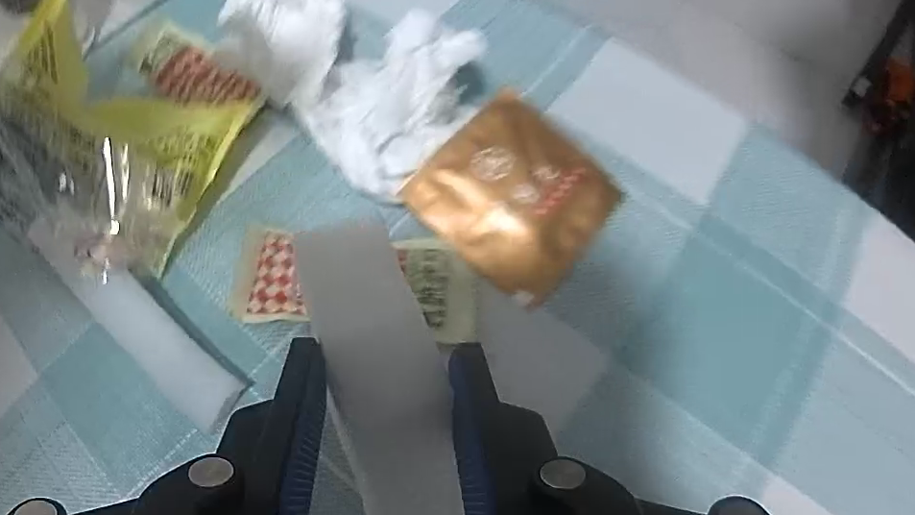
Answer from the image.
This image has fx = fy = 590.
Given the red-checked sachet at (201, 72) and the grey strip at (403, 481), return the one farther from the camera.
The red-checked sachet
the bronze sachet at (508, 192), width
60 mm
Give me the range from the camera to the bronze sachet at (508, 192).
193 mm
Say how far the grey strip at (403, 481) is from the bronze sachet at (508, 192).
112 mm
